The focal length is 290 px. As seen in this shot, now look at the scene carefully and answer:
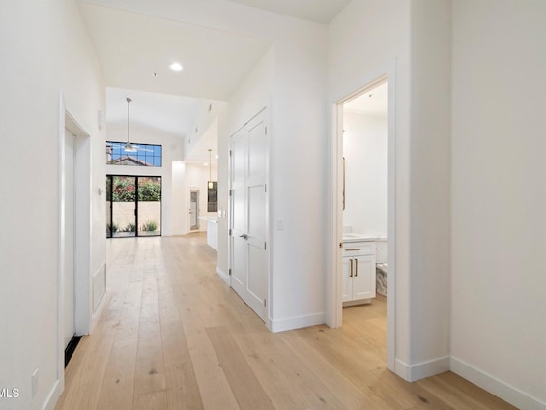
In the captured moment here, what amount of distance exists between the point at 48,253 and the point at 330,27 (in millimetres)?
3322

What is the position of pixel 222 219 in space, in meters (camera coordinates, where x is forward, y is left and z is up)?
(5.06, 0.91, -0.27)

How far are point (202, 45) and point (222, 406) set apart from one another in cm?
325

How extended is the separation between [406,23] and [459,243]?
1712mm

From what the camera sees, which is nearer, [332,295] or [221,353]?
[221,353]

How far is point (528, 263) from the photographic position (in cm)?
190

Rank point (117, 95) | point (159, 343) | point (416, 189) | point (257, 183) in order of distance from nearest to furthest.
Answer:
point (416, 189), point (159, 343), point (257, 183), point (117, 95)

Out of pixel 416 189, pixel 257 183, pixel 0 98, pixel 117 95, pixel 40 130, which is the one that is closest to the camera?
pixel 0 98

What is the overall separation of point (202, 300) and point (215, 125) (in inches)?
159

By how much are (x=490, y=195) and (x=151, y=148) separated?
1116 cm

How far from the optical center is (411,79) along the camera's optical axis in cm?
216

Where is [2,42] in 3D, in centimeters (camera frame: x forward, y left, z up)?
(117, 117, 70)

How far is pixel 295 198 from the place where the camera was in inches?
119

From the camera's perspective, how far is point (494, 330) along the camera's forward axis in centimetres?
205

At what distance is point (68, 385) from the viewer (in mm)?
1982

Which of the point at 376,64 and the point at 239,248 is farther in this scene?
the point at 239,248

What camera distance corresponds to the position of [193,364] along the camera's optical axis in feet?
7.55

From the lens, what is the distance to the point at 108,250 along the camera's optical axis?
24.9 ft

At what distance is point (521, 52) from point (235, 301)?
3.66m

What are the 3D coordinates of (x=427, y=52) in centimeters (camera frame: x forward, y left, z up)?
(223, -117, 116)

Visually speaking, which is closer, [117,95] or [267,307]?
[267,307]

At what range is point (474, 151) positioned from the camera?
2.18 meters

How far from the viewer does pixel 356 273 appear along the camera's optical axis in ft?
12.0
